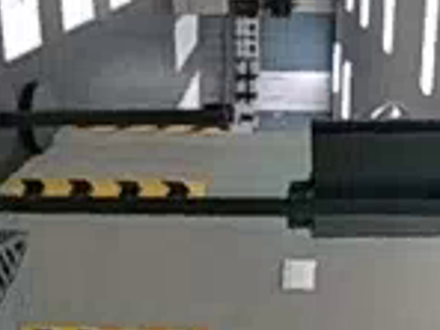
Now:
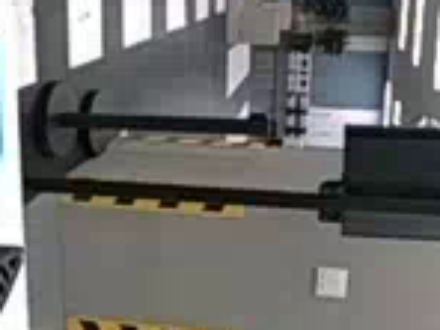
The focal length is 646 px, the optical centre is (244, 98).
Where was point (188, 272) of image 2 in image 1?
[147, 272]
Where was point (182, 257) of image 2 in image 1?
[140, 257]
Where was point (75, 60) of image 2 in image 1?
[11, 52]
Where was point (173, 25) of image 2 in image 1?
[117, 2]
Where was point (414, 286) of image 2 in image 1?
[384, 273]
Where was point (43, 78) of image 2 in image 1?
out of view
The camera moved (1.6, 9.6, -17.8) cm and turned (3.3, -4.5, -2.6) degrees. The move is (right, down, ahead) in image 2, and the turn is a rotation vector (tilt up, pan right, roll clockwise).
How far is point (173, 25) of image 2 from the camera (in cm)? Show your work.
Same point in image 1: (117, 2)
Lens distortion: small
With the camera's turn undone = (117, 2) rotated by (-3.3, 4.5, 2.6) degrees = (173, 36)
Parallax in y = 36 - 25 = 11 px
Pixels from centre = 36 - 98 = -62 px
Depth = (focal length * move down - pixels from centre * move ahead) / parallax = (646 * 9.6 - (-62) * (-17.8)) / 11 = (6201.6 - 1103.6) / 11 = 5098 / 11 = 463.5 cm
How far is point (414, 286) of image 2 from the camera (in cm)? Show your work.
Same point in image 1: (384, 273)
Lens distortion: small
With the camera's turn undone = (384, 273) rotated by (-3.3, 4.5, 2.6) degrees = (432, 325)
Parallax in y = 325 - 286 = 39 px
Pixels from centre = 325 - 98 = 227 px
Depth = (focal length * move down - pixels from centre * move ahead) / parallax = (646 * 9.6 - 227 * (-17.8)) / 39 = (6201.6 - (-4040.6)) / 39 = 10242.2 / 39 = 262.6 cm
